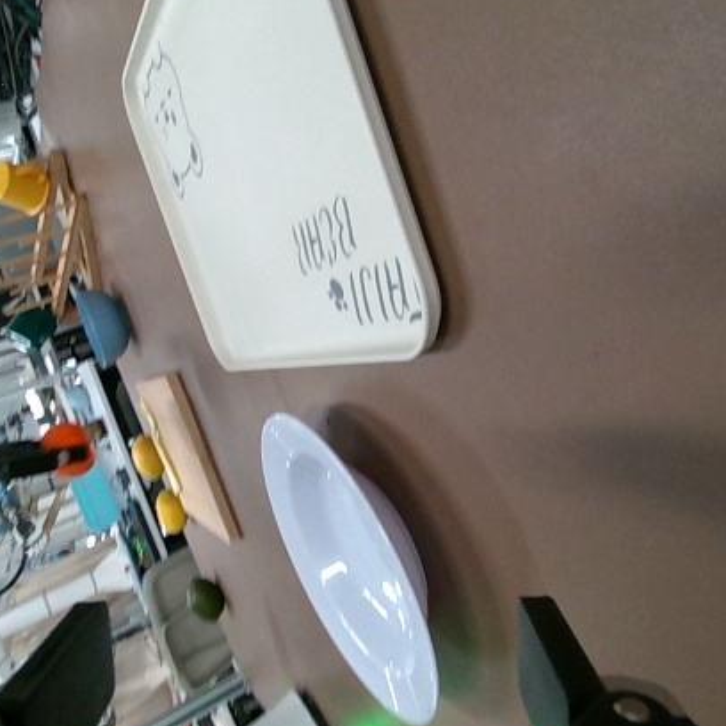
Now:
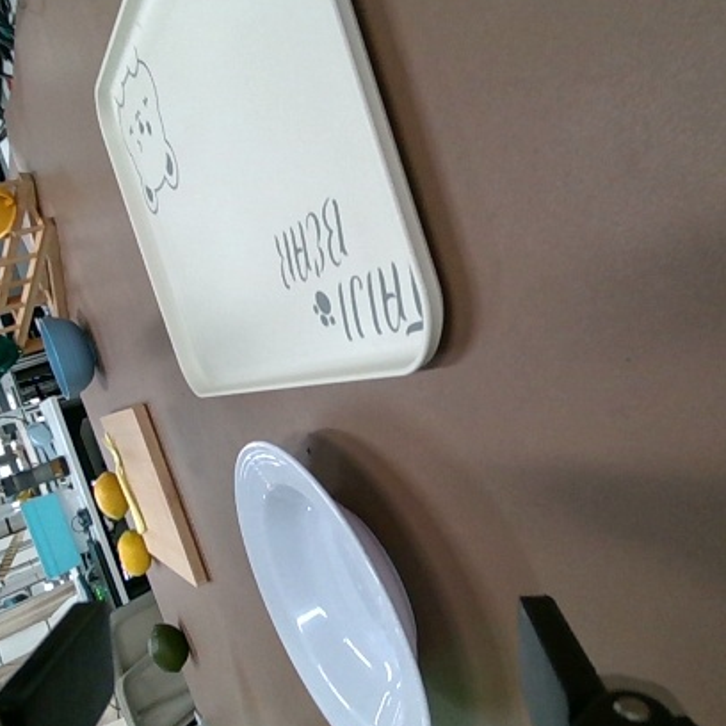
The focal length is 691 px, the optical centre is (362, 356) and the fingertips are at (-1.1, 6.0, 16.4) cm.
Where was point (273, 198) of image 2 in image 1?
[289, 192]
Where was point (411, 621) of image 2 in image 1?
[421, 575]
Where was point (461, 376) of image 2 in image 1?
[459, 360]
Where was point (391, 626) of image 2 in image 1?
[402, 581]
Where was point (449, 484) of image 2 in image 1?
[451, 455]
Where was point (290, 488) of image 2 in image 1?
[311, 458]
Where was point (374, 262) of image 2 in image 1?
[380, 256]
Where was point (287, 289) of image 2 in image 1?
[304, 275]
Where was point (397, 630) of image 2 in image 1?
[407, 585]
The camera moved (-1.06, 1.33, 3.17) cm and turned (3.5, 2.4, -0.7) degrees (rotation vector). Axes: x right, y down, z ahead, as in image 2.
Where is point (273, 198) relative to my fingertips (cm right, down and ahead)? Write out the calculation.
Match in image 1: (289, 192)
Lens distortion: small
With the camera's turn undone = (289, 192) rotated by (-3.5, -2.4, 0.7) degrees = (262, 234)
Parallax in y = 234 − 198 = 36 px
Pixels from centre = 234 − 356 = -122 px
Depth = (focal length × move down − pixels from centre × move ahead) / parallax = (691 × 1.33 − (-122) × 3.17) / 36 = (919.03 − (-386.74)) / 36 = 1305.77 / 36 = 36.3 cm
Right of the camera = (x − centre x) × depth / focal length = (273 − 362) × 36.3 / 691 = -4.7 cm
Down from the camera = (y − centre y) × depth / focal length = (198 − 356) × 36.3 / 691 = -8.3 cm
Offset = (right, down, depth) − fingertips = (-4.7, -8.3, 36.3) − (-1.1, 6.0, 16.4) = (-3.6, -14.3, 19.9) cm
Between the fingers? no
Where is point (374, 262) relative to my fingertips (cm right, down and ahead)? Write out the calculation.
Match in image 1: (380, 256)
Lens distortion: small
With the camera's turn undone = (380, 256) rotated by (-3.5, -2.4, 0.7) degrees = (352, 299)
Parallax in y = 299 − 262 = 37 px
Pixels from centre = 299 − 356 = -57 px
Depth = (focal length × move down − pixels from centre × move ahead) / parallax = (691 × 1.33 − (-57) × 3.17) / 37 = (919.03 − (-180.69)) / 37 = 1099.72 / 37 = 29.7 cm
Right of the camera = (x − centre x) × depth / focal length = (374 − 362) × 29.7 / 691 = 0.5 cm
Down from the camera = (y − centre y) × depth / focal length = (262 − 356) × 29.7 / 691 = -4.0 cm
Offset = (right, down, depth) − fingertips = (0.5, -4.0, 29.7) − (-1.1, 6.0, 16.4) = (1.6, -10.0, 13.3) cm
Between the fingers? no
